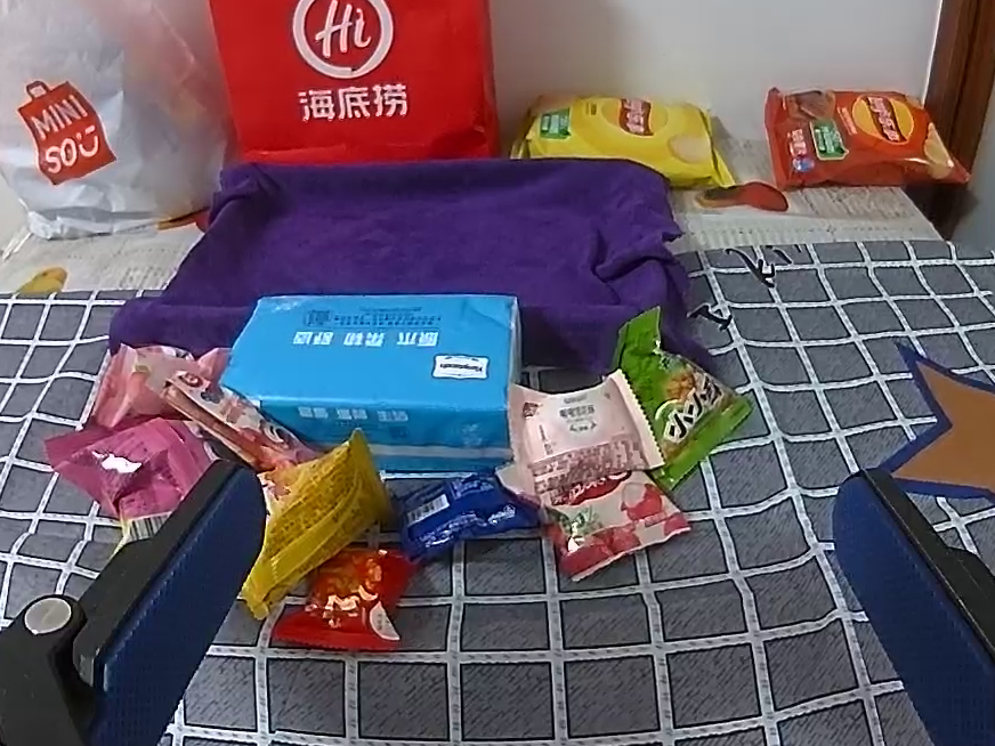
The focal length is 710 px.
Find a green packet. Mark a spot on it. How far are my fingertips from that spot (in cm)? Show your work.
Where the fingertips would meet: pixel (554, 467), depth ≈ 12.9 cm
Green packet: pixel (689, 410), depth ≈ 35.0 cm
Ahead = object depth - fingertip depth = 35.0 - 12.9 = 22.1 cm
Right of the fingertips ≈ 7.1 cm
Down from the fingertips ≈ 3.3 cm
Straight-line distance = √(ahead² + right² + down²) = √(22.1² + 7.1² + 3.3²) = 23.4 cm
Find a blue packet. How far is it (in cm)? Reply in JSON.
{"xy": [449, 512], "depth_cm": 31.0}
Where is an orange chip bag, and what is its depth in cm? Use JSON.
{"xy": [828, 136], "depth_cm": 60.4}
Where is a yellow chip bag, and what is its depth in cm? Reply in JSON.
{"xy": [321, 502], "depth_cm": 27.4}
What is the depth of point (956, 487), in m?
0.318
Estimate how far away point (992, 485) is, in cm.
31.5
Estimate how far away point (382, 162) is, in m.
0.577
